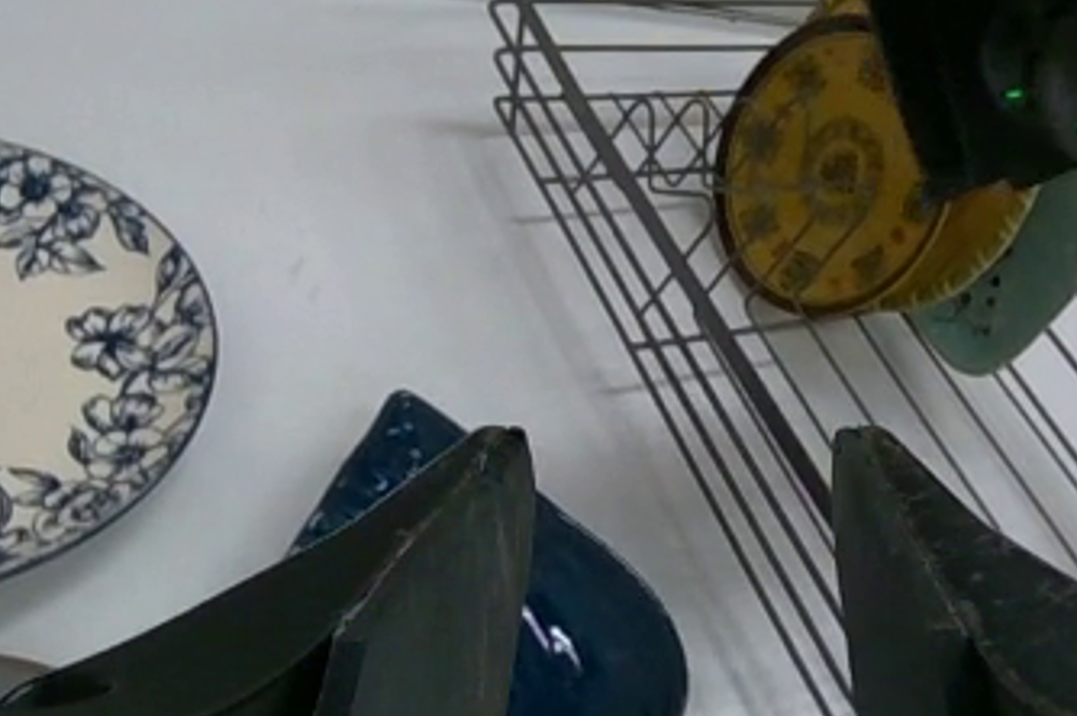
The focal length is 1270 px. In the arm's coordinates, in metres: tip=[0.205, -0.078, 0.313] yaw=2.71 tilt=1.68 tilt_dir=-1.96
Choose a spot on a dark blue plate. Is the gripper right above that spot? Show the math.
Dark blue plate: pixel (598, 701)
Spot straight below the gripper: below the picture
Offset right in the picture ≈ 0.062 m
Offset up in the picture ≈ 0.121 m
Picture right, in the arm's axes = (cos(yaw), sin(yaw)) = (cos(2.71), sin(2.71)) = (-0.908, 0.418)
Picture up, in the arm's axes = (-sin(yaw), cos(yaw)) = (-0.418, -0.908)
Move = offset right × picture right + offset up × picture up = 0.062 × (-0.908, 0.418) + 0.121 × (-0.418, -0.908) = (-0.107, -0.084) m
New position = tip + move = (0.205, -0.078) + (-0.107, -0.084) = (0.098, -0.162) m
Distance to move = √((-0.107)² + (-0.084)²) = 0.136 m
Lined up (within 0.02 m)? 0.136 ≥ 0.02, so no
